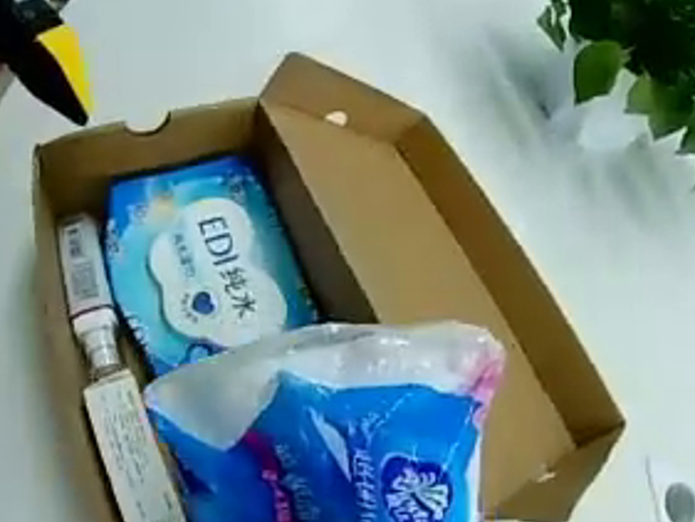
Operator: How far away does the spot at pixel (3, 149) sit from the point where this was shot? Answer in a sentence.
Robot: The depth is 38.5 centimetres.
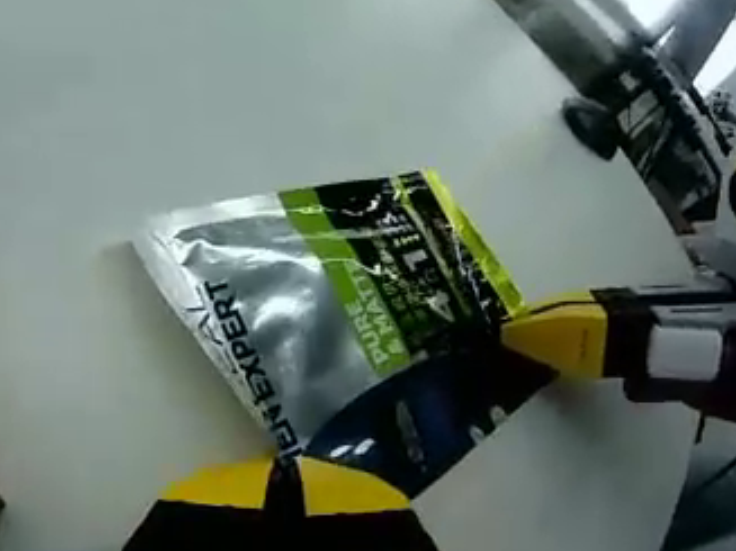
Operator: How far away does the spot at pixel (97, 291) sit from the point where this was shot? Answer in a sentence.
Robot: The depth is 12.2 centimetres.
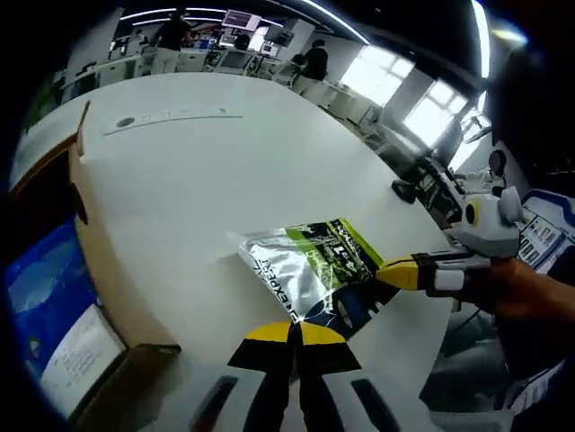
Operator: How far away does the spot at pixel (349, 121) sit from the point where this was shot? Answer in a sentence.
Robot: The depth is 377.1 centimetres.
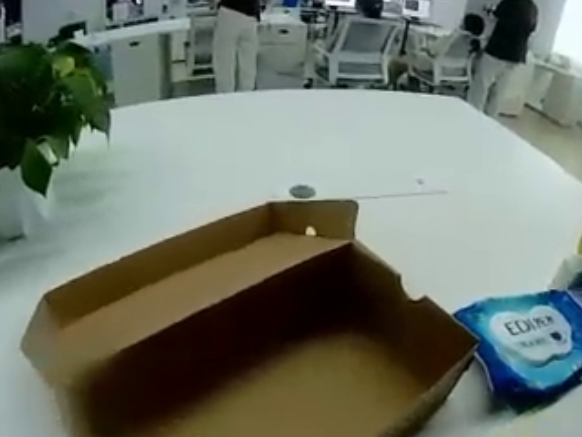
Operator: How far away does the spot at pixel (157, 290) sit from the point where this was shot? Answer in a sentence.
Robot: The depth is 37.3 centimetres.
